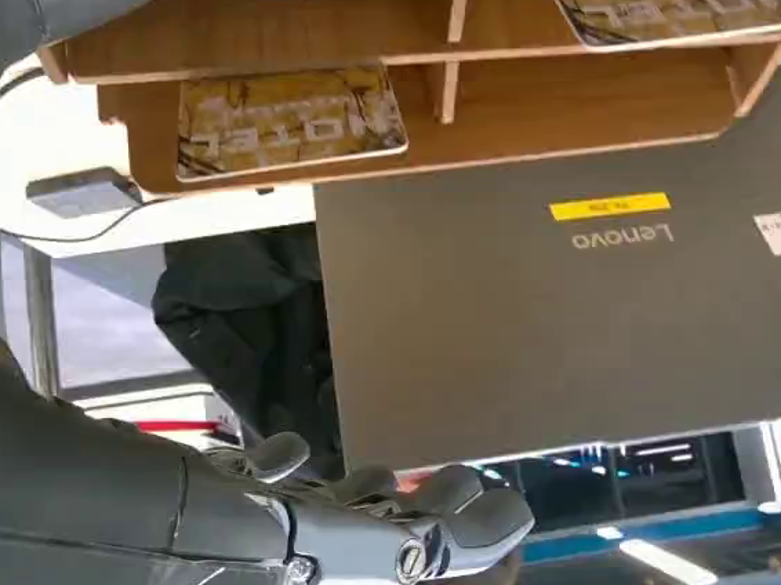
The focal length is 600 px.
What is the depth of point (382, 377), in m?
0.31
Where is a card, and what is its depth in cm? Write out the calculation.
Location: (291, 120)
Edge pixels: (176, 131), (400, 112)
Size in pixels = √((400 - 176)² + (131 - 112)²) = 225 px
Real size ≈ 5.4 cm
Depth = focal length · real size / size in pixels = 600 · 5.4 / 225 = 14.4 cm
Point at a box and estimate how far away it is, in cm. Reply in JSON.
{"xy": [565, 112], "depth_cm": 18.2}
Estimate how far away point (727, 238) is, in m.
0.34
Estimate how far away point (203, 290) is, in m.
0.87
